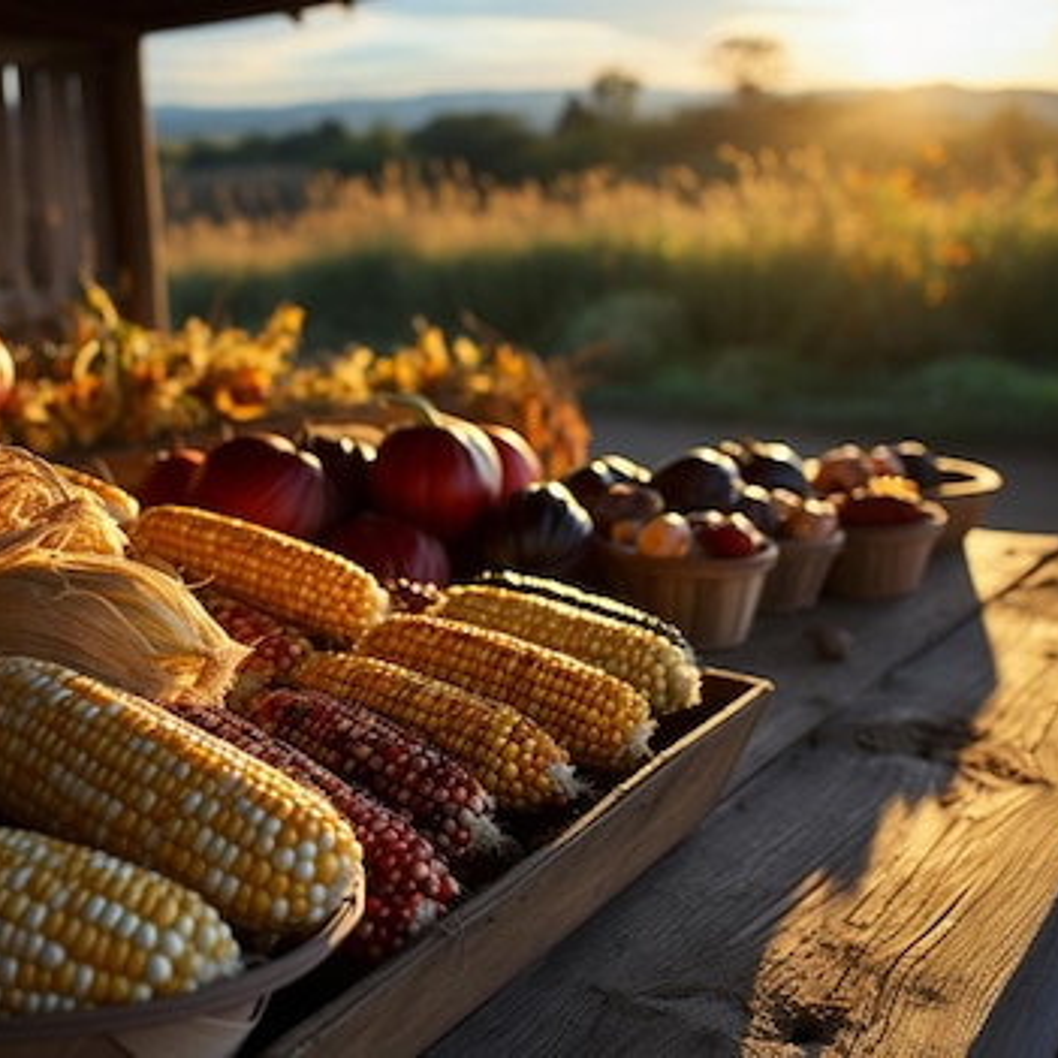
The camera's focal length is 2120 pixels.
the basket of apples at <691, 547> camera distance ... 1.41 m
the small basket at <691, 592> camera distance ... 1.40 m
the corn husk at <82, 619> camera distance ... 0.95 m
the spot at <513, 519> camera distance ... 1.41 m
the spot at <7, 764> camera distance ... 0.89 m
the spot at <890, 580> camera distance ... 1.57 m
the spot at <97, 408> distance from lens ... 1.92 m
